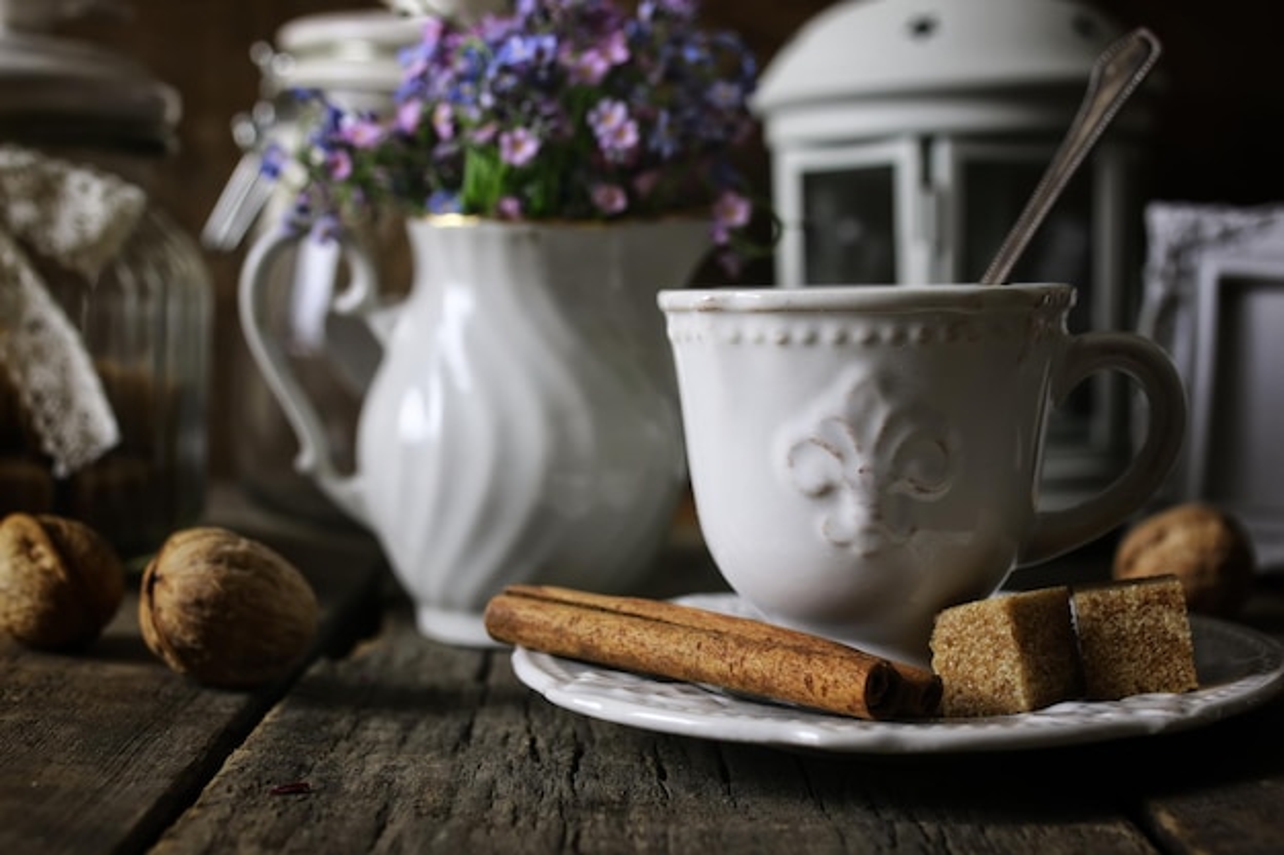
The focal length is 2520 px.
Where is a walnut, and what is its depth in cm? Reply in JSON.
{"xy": [226, 609], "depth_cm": 54.1}
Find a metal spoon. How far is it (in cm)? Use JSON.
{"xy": [1079, 138], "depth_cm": 56.0}
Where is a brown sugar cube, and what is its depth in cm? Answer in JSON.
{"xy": [1008, 653], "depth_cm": 48.4}
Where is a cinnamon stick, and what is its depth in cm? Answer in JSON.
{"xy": [708, 650], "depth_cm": 50.2}
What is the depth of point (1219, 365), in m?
0.705
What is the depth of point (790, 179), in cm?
74.9
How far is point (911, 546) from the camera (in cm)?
50.6
